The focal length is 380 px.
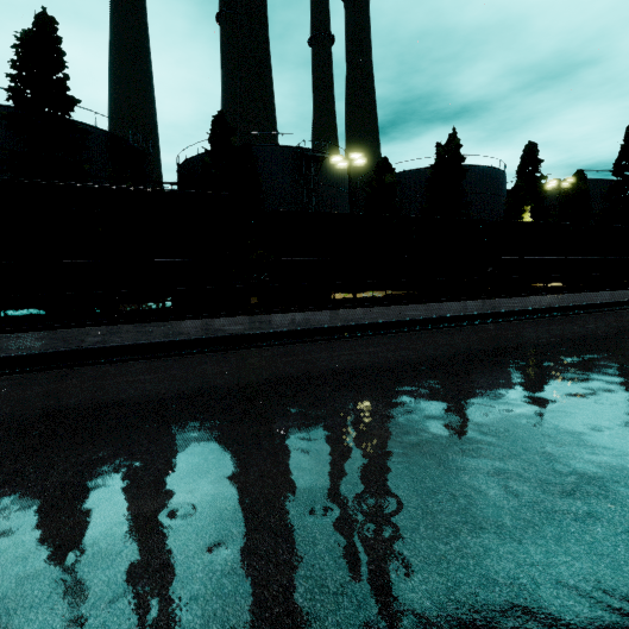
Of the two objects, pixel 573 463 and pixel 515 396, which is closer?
pixel 573 463

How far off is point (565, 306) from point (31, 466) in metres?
14.7

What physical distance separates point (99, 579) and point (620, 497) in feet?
9.12

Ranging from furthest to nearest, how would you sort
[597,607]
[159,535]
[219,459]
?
1. [219,459]
2. [159,535]
3. [597,607]

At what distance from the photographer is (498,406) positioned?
13.0ft

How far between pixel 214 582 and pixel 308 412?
225 centimetres

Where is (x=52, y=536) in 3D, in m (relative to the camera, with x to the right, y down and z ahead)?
(-1.40, 1.18, 2.08)

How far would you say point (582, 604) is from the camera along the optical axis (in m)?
1.60

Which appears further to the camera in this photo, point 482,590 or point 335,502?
point 335,502

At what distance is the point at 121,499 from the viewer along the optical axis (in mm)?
2419

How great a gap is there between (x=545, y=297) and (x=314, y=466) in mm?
19342

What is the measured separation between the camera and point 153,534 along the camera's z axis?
2.08m

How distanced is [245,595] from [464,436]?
217 cm

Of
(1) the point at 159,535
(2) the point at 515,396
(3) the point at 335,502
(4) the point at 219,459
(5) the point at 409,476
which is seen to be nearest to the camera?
(1) the point at 159,535

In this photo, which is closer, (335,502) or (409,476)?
(335,502)

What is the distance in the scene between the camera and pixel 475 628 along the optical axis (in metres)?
1.50

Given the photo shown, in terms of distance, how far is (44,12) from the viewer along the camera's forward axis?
19.2m

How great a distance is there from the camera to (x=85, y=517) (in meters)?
2.24

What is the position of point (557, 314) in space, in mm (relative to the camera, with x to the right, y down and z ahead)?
(7659, -31, 12293)

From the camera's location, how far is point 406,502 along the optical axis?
2317mm

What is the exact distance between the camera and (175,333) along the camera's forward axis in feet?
29.8

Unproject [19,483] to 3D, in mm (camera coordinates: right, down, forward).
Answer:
(-2043, 1162, 2661)

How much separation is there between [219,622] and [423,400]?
311 centimetres
